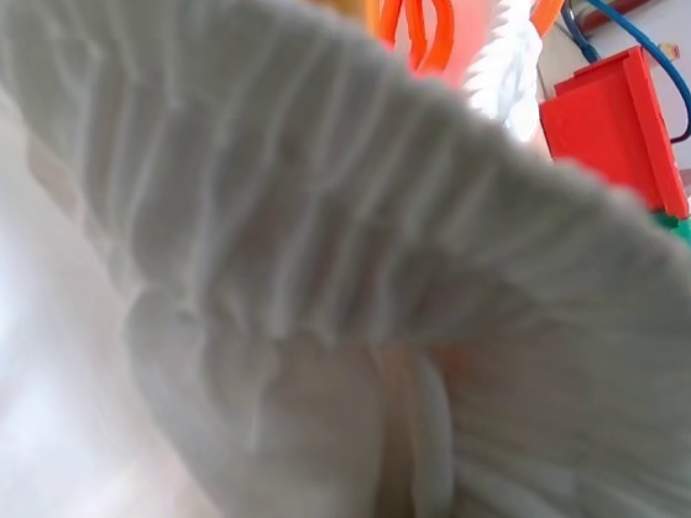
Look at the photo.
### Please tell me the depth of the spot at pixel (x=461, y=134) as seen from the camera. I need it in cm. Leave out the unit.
8.7

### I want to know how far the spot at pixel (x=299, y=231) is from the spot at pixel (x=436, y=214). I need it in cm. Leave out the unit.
2.8

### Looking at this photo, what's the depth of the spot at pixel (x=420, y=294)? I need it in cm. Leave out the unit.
10.0

